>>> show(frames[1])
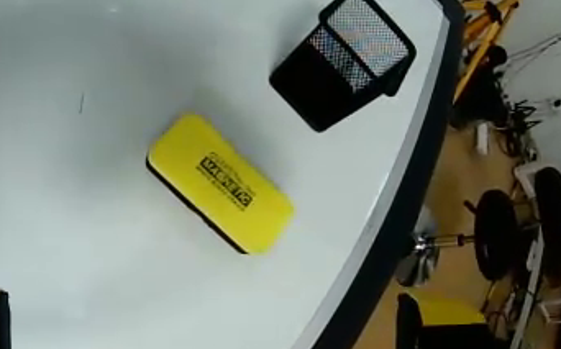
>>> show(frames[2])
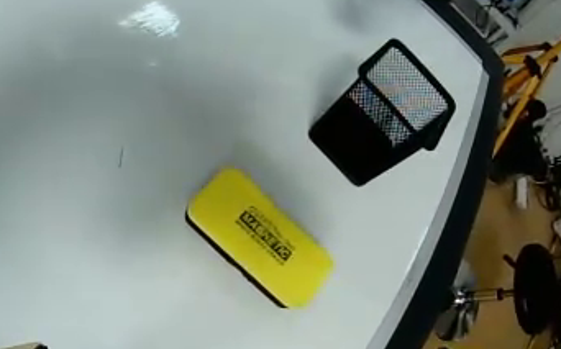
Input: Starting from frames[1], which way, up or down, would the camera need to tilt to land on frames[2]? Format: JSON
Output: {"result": "up"}
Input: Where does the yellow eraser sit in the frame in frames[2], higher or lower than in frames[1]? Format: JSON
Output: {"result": "lower"}
